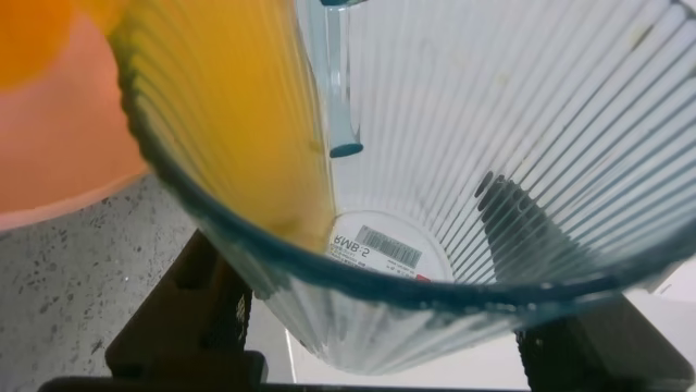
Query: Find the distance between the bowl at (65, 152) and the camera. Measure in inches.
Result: Roughly 3.1 inches.
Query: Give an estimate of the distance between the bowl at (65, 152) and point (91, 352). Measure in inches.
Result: Roughly 5.4 inches.
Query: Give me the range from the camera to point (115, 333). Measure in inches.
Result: Roughly 7.2 inches.
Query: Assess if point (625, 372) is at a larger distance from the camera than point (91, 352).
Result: No.
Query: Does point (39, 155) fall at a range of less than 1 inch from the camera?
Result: No.
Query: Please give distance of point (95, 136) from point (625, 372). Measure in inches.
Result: Roughly 4.8 inches.
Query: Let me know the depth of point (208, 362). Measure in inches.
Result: Roughly 2.4 inches.
